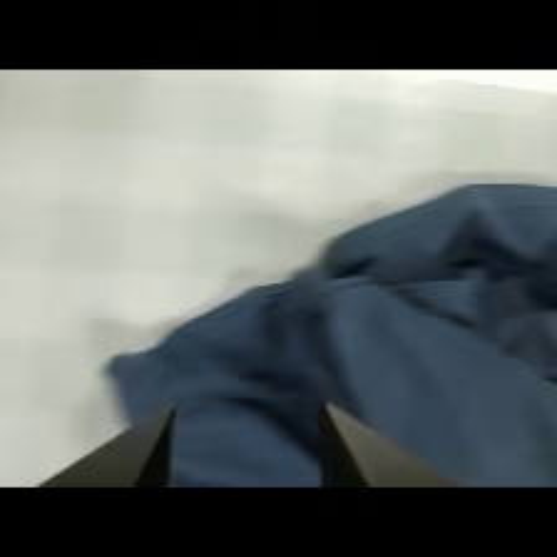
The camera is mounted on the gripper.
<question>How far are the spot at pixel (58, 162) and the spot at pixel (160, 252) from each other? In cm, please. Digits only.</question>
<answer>8.2</answer>
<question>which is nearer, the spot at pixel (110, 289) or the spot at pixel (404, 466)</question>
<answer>spot at pixel (404, 466)</answer>
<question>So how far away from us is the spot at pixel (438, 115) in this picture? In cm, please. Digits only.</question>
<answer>39.2</answer>
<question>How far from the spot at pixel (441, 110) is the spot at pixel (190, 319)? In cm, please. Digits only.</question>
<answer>22.6</answer>
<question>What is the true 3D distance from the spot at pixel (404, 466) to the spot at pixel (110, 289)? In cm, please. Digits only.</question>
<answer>23.9</answer>
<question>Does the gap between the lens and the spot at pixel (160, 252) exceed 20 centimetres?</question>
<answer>yes</answer>
